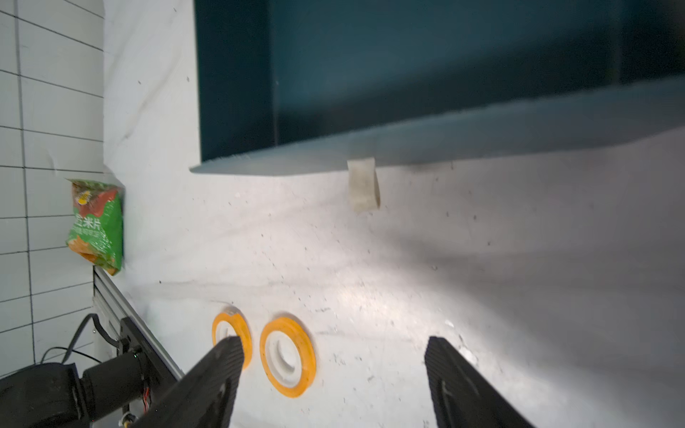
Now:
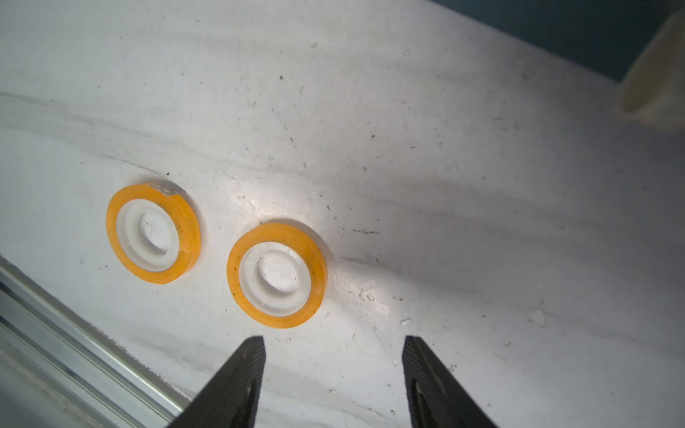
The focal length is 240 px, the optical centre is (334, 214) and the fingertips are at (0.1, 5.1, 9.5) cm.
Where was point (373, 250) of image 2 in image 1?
[331, 323]
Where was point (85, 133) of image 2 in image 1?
[203, 291]
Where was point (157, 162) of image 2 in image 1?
[228, 297]
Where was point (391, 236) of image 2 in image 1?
[336, 309]
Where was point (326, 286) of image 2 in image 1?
[315, 358]
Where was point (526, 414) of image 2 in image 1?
out of view
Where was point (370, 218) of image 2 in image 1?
[321, 300]
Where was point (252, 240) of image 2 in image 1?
[266, 332]
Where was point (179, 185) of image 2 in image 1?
[237, 307]
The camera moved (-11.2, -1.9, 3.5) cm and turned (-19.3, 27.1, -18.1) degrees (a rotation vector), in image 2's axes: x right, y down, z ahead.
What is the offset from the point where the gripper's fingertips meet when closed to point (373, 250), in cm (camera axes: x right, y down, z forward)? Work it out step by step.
In image 1: (331, 323)
Lens distortion: small
With the camera's turn undone = (331, 323) rotated by (19.3, -27.1, 18.1) degrees = (189, 219)
Shift in x = 189 - 373 = -184 px
Pixels from centre = 189 - 334 = -145 px
Depth = (focal length · move right - pixels from centre · move ahead) / shift = (240 · (-11.2) - (-145) · 3.5) / (-184) = (-2688 - (-507.5)) / (-184) = -2180.5 / (-184) = 11.9 cm
Right of the camera = (x - centre x) · depth / focal length = (373 - 334) · 11.9 / 240 = 1.9 cm
Down from the camera = (y - centre y) · depth / focal length = (250 - 214) · 11.9 / 240 = 1.8 cm
Offset = (right, down, depth) - fingertips = (1.9, 1.8, 11.9) - (0.1, 5.1, 9.5) = (1.8, -3.3, 2.4) cm
Would the fingertips close on that exact spot? no
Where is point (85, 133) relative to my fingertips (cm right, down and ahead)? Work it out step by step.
In image 1: (203, 291)
Lens distortion: small
With the camera's turn undone = (203, 291) rotated by (19.3, -27.1, 18.1) degrees = (-25, 134)
Shift in x = -25 - 85 = -110 px
Pixels from centre = -25 - 334 = -359 px
Depth = (focal length · move right - pixels from centre · move ahead) / shift = (240 · (-11.2) - (-359) · 3.5) / (-110) = (-2688 - (-1256.5)) / (-110) = -1431.5 / (-110) = 13.0 cm
Right of the camera ≈ -13.5 cm
Down from the camera ≈ -4.1 cm
Offset = (right, down, depth) - fingertips = (-13.5, -4.1, 13.0) - (0.1, 5.1, 9.5) = (-13.6, -9.2, 3.5) cm
Would the fingertips close on that exact spot? no
